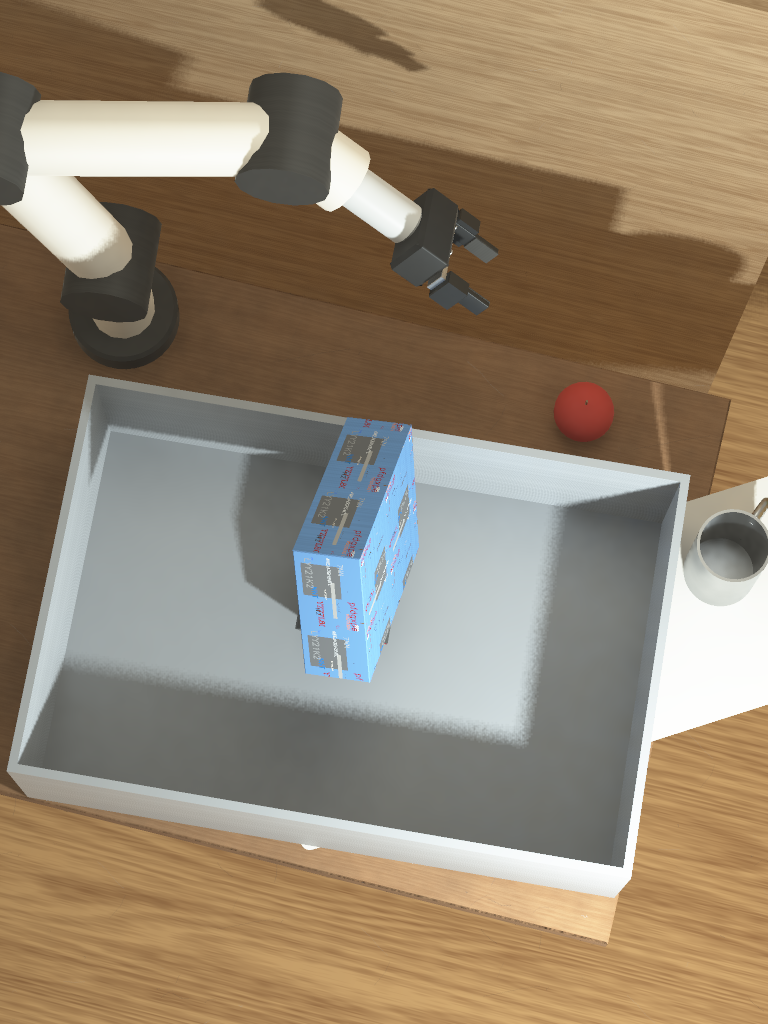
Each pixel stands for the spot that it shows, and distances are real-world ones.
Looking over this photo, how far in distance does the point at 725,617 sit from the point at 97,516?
2.159ft

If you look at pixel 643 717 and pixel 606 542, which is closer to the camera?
pixel 643 717

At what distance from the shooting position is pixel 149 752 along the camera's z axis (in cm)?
272.3

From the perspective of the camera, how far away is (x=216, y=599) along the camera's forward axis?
2763 mm

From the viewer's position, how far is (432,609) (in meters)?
2.762

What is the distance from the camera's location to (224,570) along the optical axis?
9.089 feet

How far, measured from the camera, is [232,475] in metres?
2.795

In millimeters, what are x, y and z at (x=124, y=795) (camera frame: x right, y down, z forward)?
(-249, 272, 2573)

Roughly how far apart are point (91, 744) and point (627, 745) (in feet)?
1.787

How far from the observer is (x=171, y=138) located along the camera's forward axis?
2406mm

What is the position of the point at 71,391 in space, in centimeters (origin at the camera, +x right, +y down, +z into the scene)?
(-32.9, -12.7, 282.0)

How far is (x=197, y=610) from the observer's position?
108.64 inches

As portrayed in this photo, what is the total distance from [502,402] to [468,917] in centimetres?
80.0

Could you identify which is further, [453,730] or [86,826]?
[86,826]

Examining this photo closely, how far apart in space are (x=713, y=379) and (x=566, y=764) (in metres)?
0.835

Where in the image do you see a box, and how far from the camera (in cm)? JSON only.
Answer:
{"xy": [357, 549], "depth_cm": 243.7}

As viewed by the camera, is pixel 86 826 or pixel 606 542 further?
pixel 86 826

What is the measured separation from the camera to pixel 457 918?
332.8 centimetres
